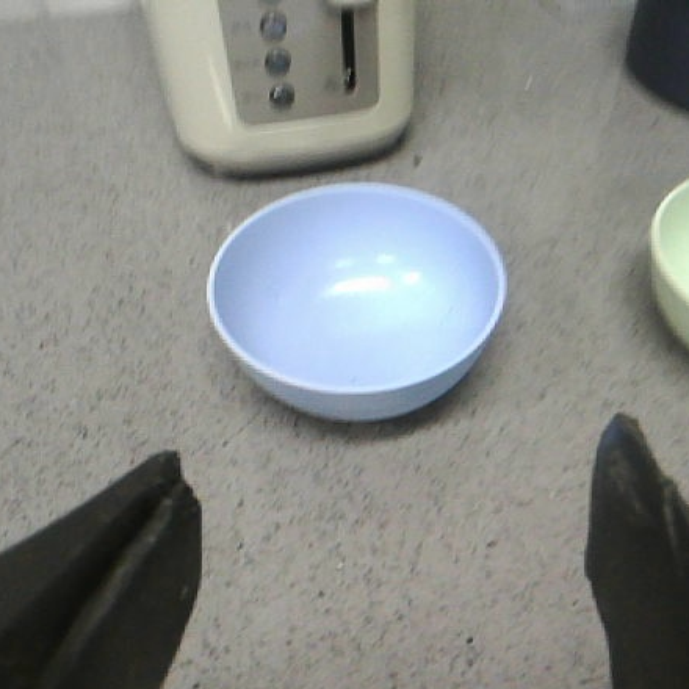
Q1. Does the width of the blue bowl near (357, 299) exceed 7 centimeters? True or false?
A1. true

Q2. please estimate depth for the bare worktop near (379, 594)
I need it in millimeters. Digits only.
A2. 303

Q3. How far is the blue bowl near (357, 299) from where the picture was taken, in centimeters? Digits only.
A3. 39.2

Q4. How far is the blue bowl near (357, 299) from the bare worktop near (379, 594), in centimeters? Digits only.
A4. 15.1

